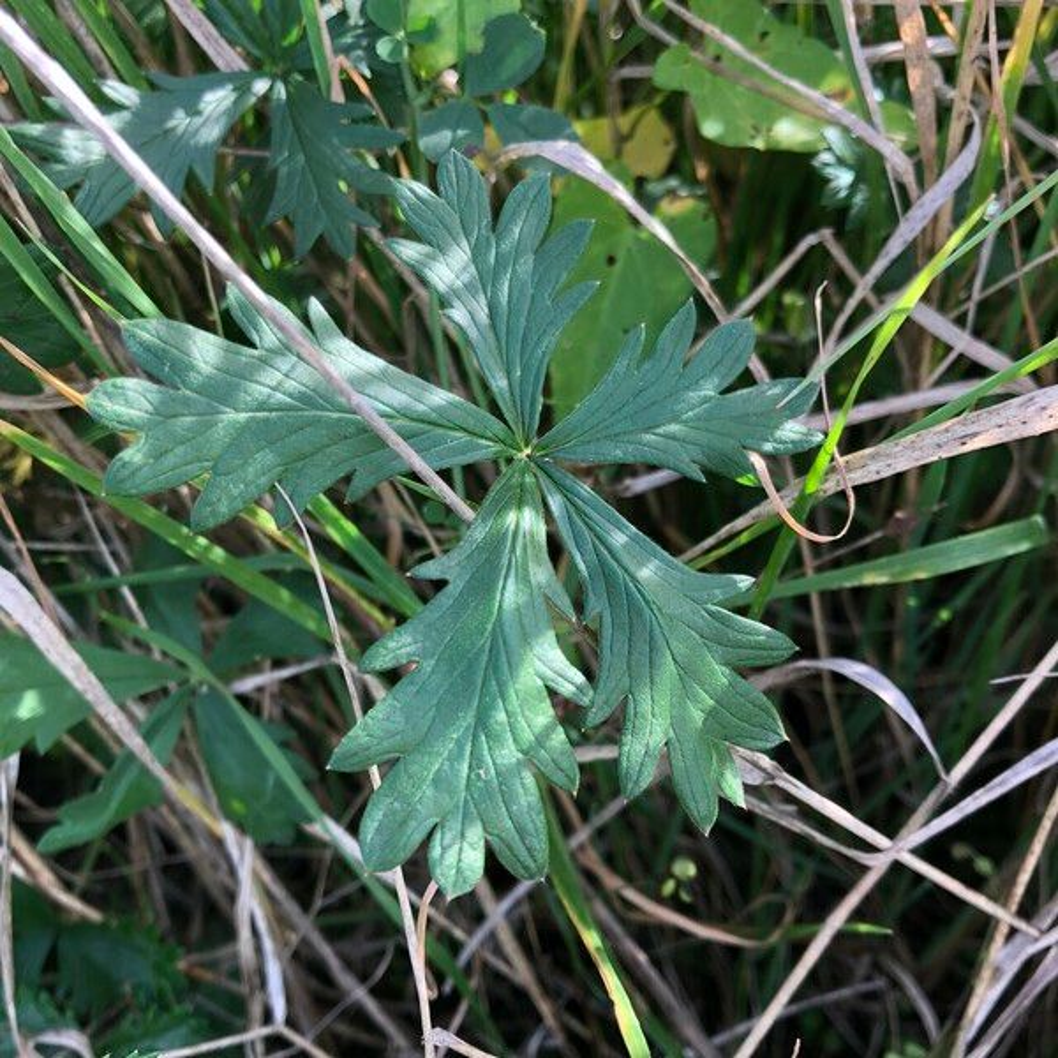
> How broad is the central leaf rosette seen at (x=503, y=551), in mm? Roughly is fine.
69 millimetres
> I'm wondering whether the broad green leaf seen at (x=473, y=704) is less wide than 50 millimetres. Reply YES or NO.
YES
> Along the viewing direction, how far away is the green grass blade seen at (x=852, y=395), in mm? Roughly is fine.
209 millimetres
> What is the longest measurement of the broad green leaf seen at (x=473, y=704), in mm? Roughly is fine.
45 millimetres
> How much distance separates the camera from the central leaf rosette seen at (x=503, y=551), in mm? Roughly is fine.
205 millimetres
